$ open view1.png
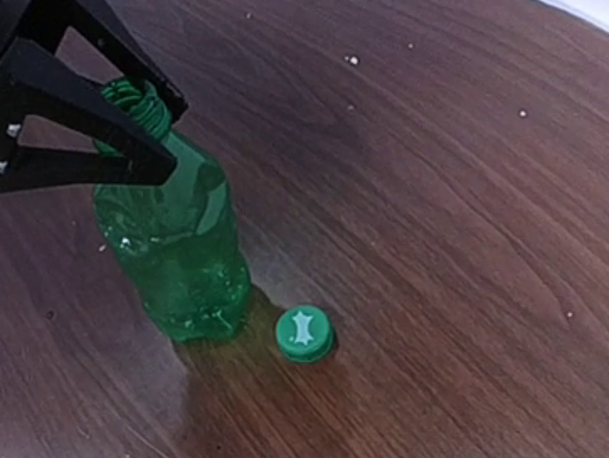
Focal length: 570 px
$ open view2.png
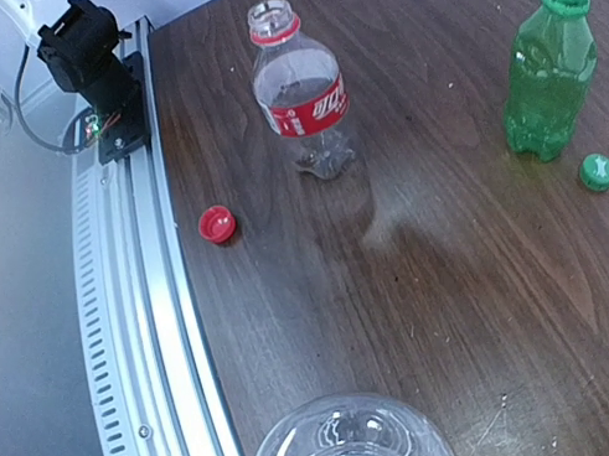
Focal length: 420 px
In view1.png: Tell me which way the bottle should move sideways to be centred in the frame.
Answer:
right
